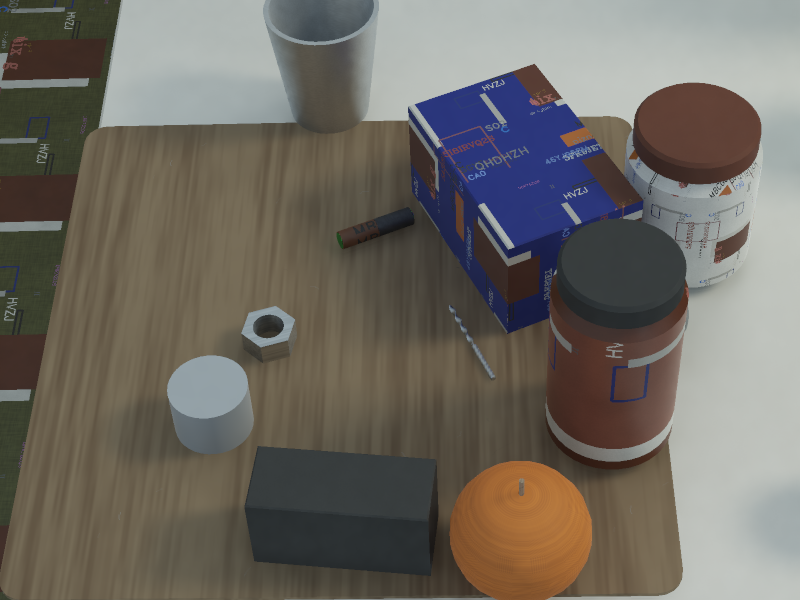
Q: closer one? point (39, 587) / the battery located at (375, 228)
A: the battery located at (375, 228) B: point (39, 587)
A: B
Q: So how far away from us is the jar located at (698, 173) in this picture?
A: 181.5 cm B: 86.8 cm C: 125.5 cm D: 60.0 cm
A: B
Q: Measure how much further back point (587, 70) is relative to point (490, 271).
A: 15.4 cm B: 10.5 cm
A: A
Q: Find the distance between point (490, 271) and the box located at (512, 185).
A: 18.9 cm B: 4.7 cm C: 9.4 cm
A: B
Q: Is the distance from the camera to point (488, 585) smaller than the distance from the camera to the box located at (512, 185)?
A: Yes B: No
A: A
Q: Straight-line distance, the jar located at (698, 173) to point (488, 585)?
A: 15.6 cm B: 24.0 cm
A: B
